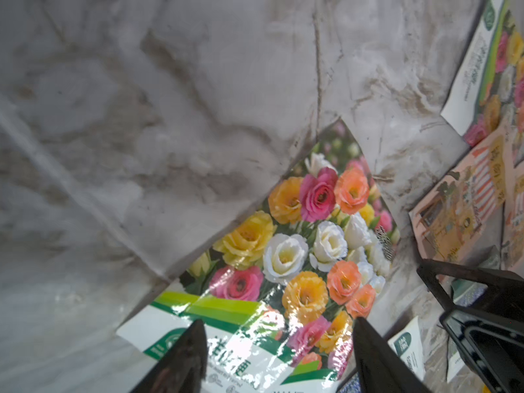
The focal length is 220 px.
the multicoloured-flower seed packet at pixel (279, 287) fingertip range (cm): 5
